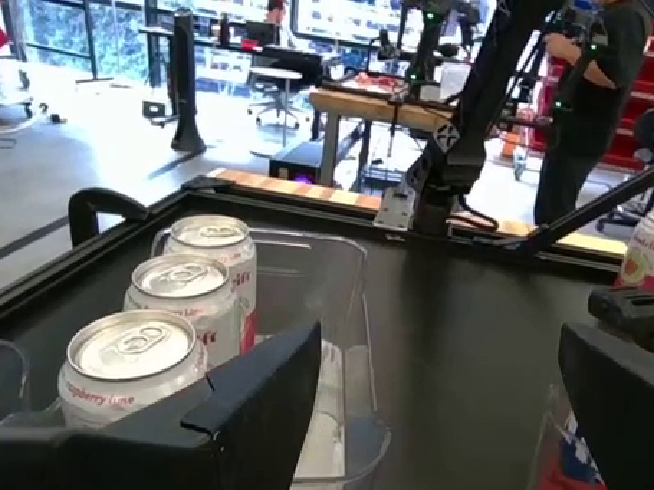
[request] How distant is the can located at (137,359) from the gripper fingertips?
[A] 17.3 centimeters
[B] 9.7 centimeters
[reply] [A]
